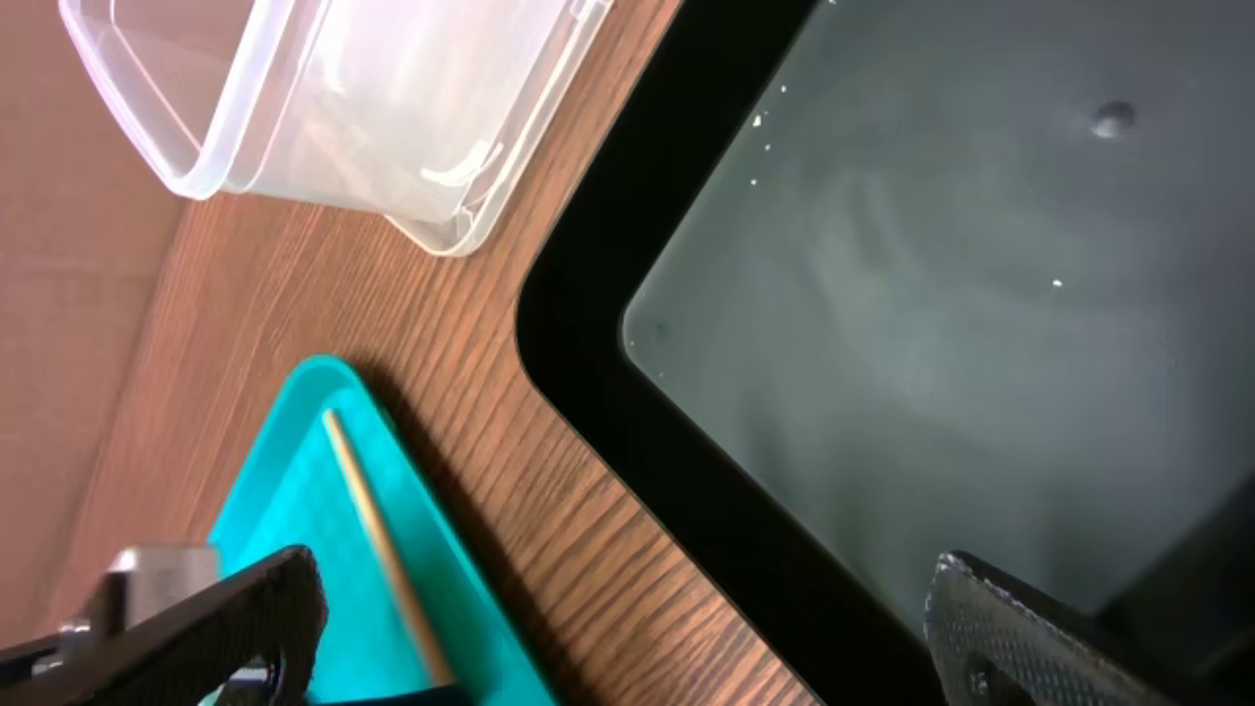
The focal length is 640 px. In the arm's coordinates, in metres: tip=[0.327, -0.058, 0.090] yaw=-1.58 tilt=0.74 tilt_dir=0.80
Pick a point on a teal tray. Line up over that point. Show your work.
Teal tray: pixel (289, 503)
Spot straight below the gripper: (821, 492)
Gap right in the picture ≈ -0.283 m
Gap up in the picture ≈ -0.035 m
Picture right, in the arm's axes = (cos(yaw), sin(yaw)) = (cos(-1.58), sin(-1.58)) = (-0.009, -1.000)
Picture up, in the arm's axes = (-sin(yaw), cos(yaw)) = (1.000, -0.009)
Move = gap right × picture right + gap up × picture up = -0.283 × (-0.009, -1.000) + (-0.035) × (1.000, -0.009) = (-0.032, 0.283) m
New position = tip + move = (0.327, -0.058) + (-0.032, 0.283) = (0.295, 0.225) m
Length of the move = √((-0.032)² + 0.283²) = 0.285 m
Already lined up (within 0.02 m)? 0.285 ≥ 0.02, so no
